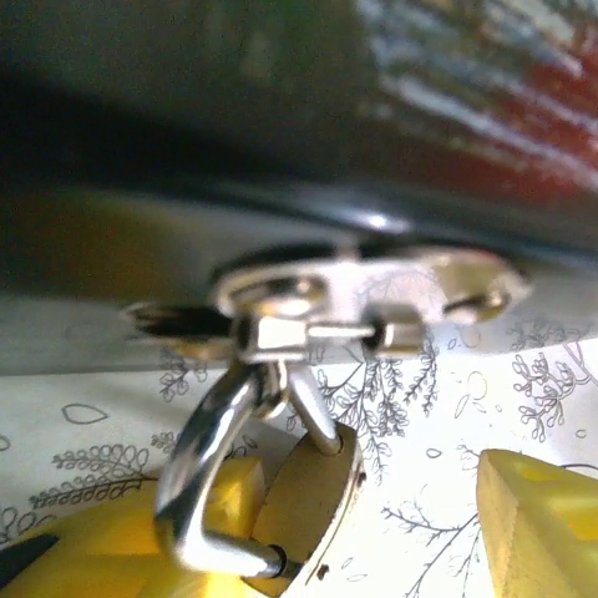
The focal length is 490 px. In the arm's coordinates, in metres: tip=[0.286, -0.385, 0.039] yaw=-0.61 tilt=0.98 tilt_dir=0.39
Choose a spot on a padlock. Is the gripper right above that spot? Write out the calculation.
Padlock: pixel (298, 496)
Where the gripper would land: (371, 477)
Gap right in the picture ≈ -0.014 m
Gap up in the picture ≈ -0.003 m
Picture right, in the arm's axes = (cos(yaw), sin(yaw)) = (cos(-0.61), sin(-0.61)) = (0.820, -0.573)
Picture up, in the arm's axes = (-sin(yaw), cos(yaw)) = (0.573, 0.820)
Move = gap right × picture right + gap up × picture up = -0.014 × (0.820, -0.573) + (-0.003) × (0.573, 0.820) = (-0.013, 0.006) m
Target = tip + move = (0.286, -0.385) + (-0.013, 0.006) = (0.273, -0.379) m
Length of the move = √((-0.013)² + 0.006²) = 0.014 m
Lined up (within 0.02 m)? 0.014 < 0.02, so yes
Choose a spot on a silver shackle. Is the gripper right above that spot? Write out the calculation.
Silver shackle: pixel (202, 461)
Where the gripper would land: (371, 477)
Gap right in the picture ≈ -0.043 m
Gap up in the picture ≈ 0.003 m
Picture right, in the arm's axes = (cos(yaw), sin(yaw)) = (cos(-0.61), sin(-0.61)) = (0.820, -0.573)
Picture up, in the arm's axes = (-sin(yaw), cos(yaw)) = (0.573, 0.820)
Move = gap right × picture right + gap up × picture up = -0.043 × (0.820, -0.573) + 0.003 × (0.573, 0.820) = (-0.034, 0.027) m
Target = tip + move = (0.286, -0.385) + (-0.034, 0.027) = (0.252, -0.358) m
Length of the move = √((-0.034)² + 0.027²) = 0.043 m
Lined up (within 0.02 m)? 0.043 ≥ 0.02, so no
